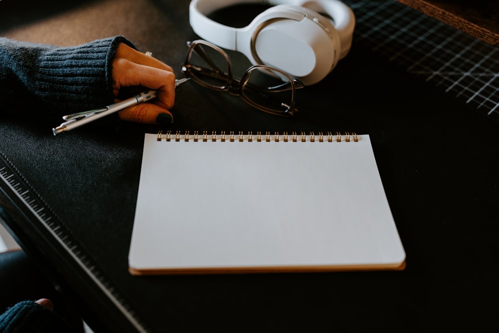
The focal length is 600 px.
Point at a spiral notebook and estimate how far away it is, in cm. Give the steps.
Position in the image: (262, 206)
Edge pixels: (138, 202), (389, 210)
Span in the image = sqrt((389 - 138)^2 + (210 - 202)^2) = 251 px
Real span ≈ 21.2 cm
Depth = focal length * real span / span in the image = 600 * 21.2 / 251 = 50.7 cm
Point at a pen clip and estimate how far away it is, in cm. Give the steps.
Position in the image: (83, 114)
Edge pixels: (62, 119), (109, 108)
Span in the image = sqrt((109 - 62)^2 + (119 - 108)^2) = 48 px
Real span ≈ 4.3 cm
Depth = focal length * real span / span in the image = 600 * 4.3 / 48 = 53.8 cm
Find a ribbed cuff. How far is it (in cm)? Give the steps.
Position in the image: (78, 75)
Edge pixels: (36, 94), (132, 46)
Span in the image = sqrt((132 - 36)^2 + (94 - 46)^2) = 107 px
Real span ≈ 9.9 cm
Depth = focal length * real span / span in the image = 600 * 9.9 / 107 = 55.5 cm
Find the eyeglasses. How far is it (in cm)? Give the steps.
Position in the image: (249, 86)
Edge pixels: (186, 56), (294, 101)
Span in the image = sqrt((294 - 186)^2 + (101 - 56)^2) = 117 px
Real span ≈ 12.1 cm
Depth = focal length * real span / span in the image = 600 * 12.1 / 117 = 62.1 cm
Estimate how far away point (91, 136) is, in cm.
55.4
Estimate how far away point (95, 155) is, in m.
0.538
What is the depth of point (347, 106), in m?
0.606
